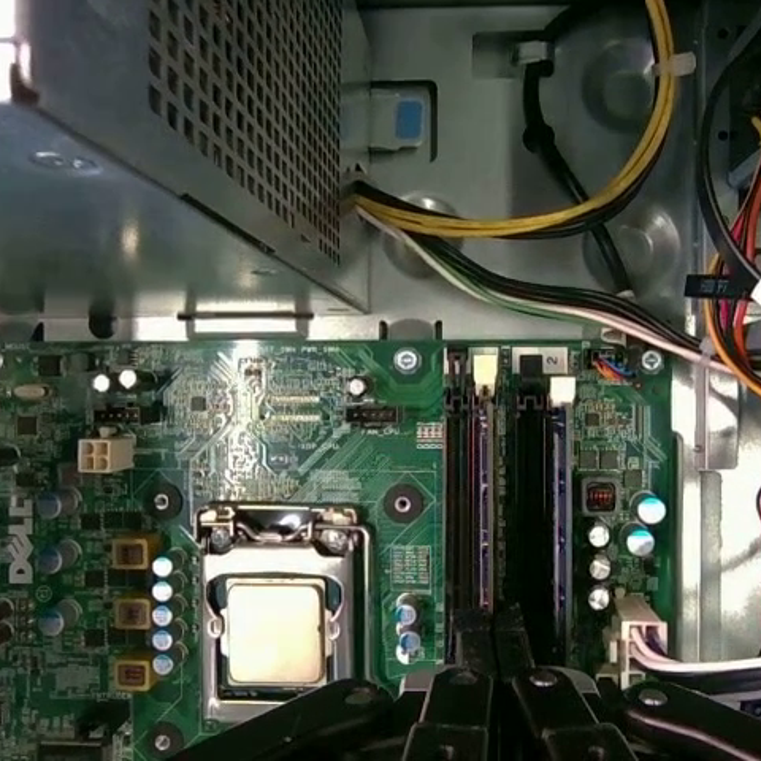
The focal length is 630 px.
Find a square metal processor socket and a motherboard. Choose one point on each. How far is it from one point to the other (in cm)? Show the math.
Square metal processor socket: pixel (273, 638), depth ≈ 18.5 cm
Motherboard: pixel (203, 531), depth ≈ 18.9 cm
Gap in the image plane ≈ 3.8 cm
Depth gap = 18.9 - 18.5 = 0.4 cm
Total distance = √(gap in the image plane² + depth gap²) = √(3.8² + 0.4²) = 3.8 cm
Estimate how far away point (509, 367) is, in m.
0.18
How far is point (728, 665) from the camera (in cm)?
13.5
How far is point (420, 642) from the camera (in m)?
0.19
